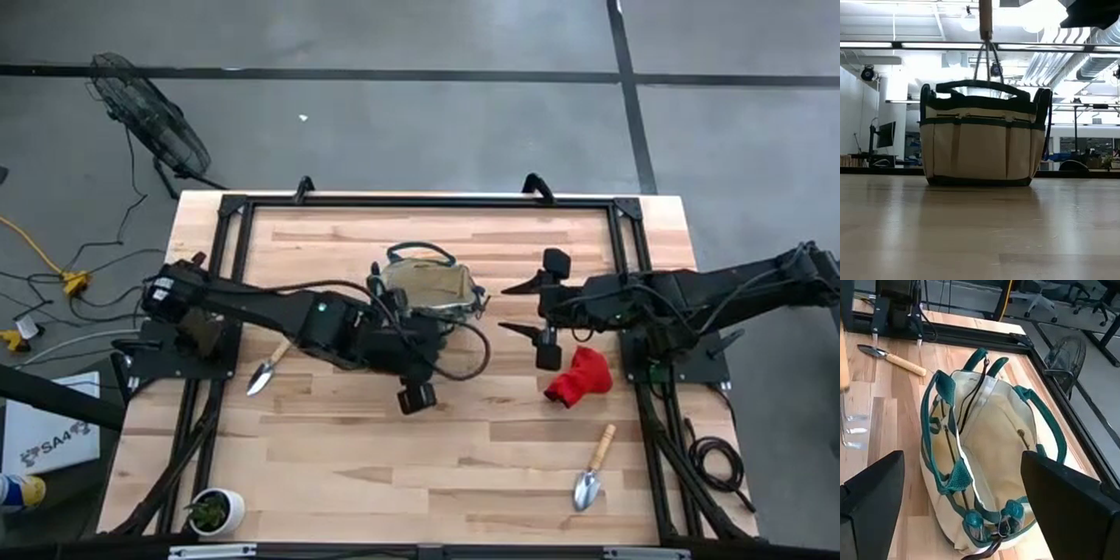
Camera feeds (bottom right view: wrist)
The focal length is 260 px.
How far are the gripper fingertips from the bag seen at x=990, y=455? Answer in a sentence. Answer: Right now, the bag seen at x=990, y=455 is 29.3 cm from the gripper tips.
